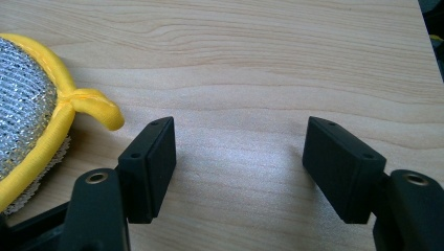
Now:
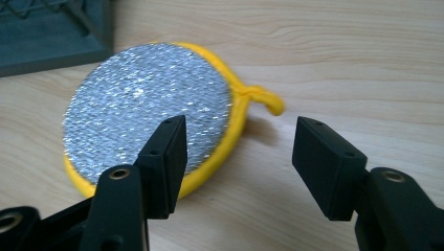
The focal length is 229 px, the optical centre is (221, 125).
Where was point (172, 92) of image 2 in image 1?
out of view
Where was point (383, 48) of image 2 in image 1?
[270, 51]
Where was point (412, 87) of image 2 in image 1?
[297, 93]
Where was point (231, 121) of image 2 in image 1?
[38, 139]
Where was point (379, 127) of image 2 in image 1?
[260, 141]
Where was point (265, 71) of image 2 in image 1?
[132, 75]
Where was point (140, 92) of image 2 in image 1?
out of view
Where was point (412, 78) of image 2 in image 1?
[298, 84]
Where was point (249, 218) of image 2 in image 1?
out of view
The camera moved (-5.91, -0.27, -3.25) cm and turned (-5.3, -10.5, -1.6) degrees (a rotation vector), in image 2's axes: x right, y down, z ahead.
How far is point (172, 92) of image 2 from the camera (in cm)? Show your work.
Same point in image 1: out of view, so can't triangulate
Estimated depth ≈ 14.1 cm
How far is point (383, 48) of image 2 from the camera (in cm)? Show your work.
Same point in image 1: (270, 51)
Lens distortion: small
With the camera's turn undone = (270, 51) rotated by (5.3, 10.5, 1.6) degrees = (322, 24)
Disparity in x = 322 - 383 = -61 px
Pixels from centre = 322 - 221 = 101 px
Depth = (focal length · move right - pixels from centre · move ahead) / disparity = (229 · (-5.91) - 101 · (-3.25)) / (-61) = (-1353.39 - (-328.25)) / (-61) = -1025.14 / (-61) = 16.8 cm
